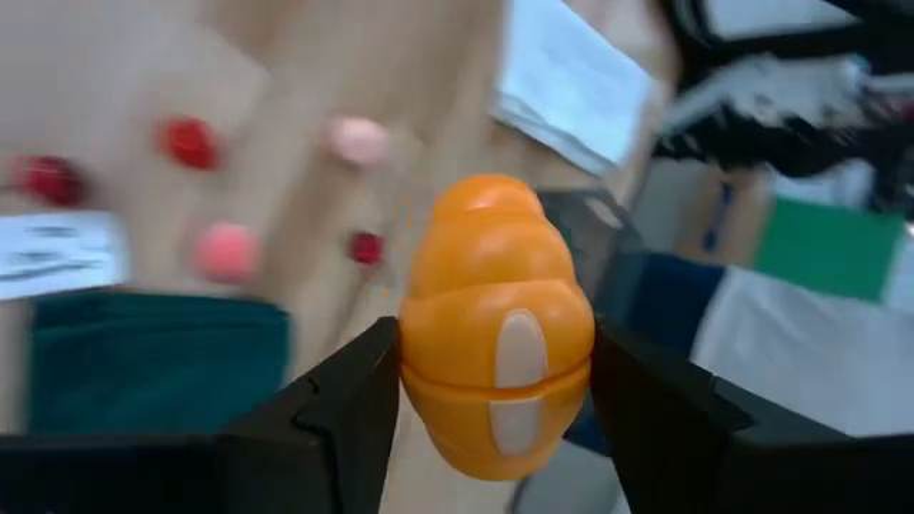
The straight-line distance between the gripper tips and the orange toy fruit at (496,316) is 24 millimeters.
For a straight-on approach to the dark green cloth at (153,363), shift the end effector 167 millimeters left and 74 millimeters down.
Looking down the gripper's axis, the fingertips are behind the dark green cloth at (153,363) by 106 millimeters.
